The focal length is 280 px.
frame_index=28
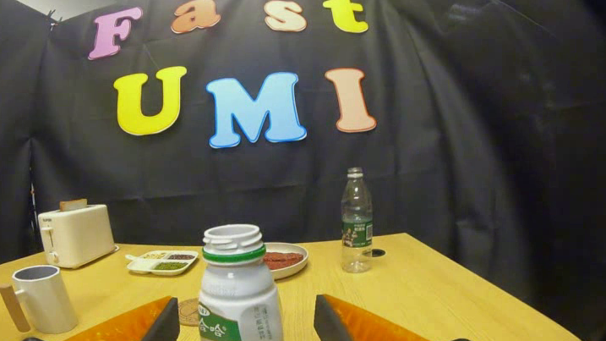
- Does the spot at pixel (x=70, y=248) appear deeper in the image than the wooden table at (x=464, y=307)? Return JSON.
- {"estimate": true}
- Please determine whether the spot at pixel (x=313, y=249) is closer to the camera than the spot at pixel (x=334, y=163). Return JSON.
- {"estimate": true}
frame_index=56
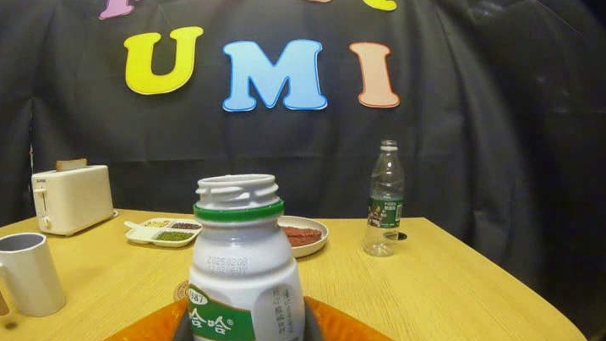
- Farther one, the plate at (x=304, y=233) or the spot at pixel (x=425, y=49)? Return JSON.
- {"estimate": "spot at pixel (x=425, y=49)"}
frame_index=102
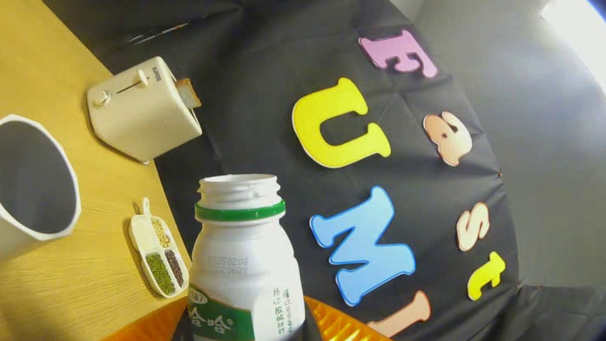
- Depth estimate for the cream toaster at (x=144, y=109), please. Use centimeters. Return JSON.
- {"estimate_cm": 36.4}
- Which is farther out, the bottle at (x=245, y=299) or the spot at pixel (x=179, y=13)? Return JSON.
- {"estimate": "spot at pixel (x=179, y=13)"}
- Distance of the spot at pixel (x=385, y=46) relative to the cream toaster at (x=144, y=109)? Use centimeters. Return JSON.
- {"estimate_cm": 90.7}
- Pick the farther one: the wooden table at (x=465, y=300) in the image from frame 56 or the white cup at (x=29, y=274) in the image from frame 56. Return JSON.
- {"estimate": "wooden table"}
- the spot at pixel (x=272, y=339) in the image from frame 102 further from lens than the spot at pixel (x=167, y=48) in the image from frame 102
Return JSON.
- {"estimate": false}
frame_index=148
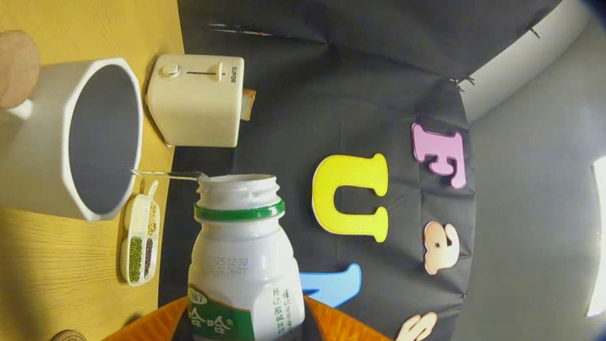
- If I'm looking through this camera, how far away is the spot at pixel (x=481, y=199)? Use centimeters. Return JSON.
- {"estimate_cm": 112.0}
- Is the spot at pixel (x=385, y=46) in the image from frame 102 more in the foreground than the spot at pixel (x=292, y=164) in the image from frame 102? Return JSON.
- {"estimate": false}
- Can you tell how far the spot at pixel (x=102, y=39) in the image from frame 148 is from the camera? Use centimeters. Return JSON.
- {"estimate_cm": 22.3}
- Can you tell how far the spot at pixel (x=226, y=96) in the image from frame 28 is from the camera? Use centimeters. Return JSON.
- {"estimate_cm": 89.5}
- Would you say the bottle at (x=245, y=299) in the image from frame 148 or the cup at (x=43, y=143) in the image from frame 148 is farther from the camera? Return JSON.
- {"estimate": "bottle"}
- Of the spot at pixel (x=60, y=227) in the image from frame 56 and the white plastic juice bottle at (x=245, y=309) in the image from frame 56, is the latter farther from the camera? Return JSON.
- {"estimate": false}
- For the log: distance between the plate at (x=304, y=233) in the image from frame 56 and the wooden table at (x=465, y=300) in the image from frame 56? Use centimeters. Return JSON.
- {"estimate_cm": 33.6}
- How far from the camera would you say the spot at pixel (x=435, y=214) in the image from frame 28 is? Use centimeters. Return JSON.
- {"estimate_cm": 94.4}
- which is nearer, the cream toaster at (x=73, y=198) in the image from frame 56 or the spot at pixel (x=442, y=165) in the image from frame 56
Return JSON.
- {"estimate": "cream toaster at (x=73, y=198) in the image from frame 56"}
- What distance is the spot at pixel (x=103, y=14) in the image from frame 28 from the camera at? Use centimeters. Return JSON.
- {"estimate_cm": 85.1}
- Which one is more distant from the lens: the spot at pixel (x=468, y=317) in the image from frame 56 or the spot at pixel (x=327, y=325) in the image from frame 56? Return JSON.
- {"estimate": "spot at pixel (x=468, y=317) in the image from frame 56"}
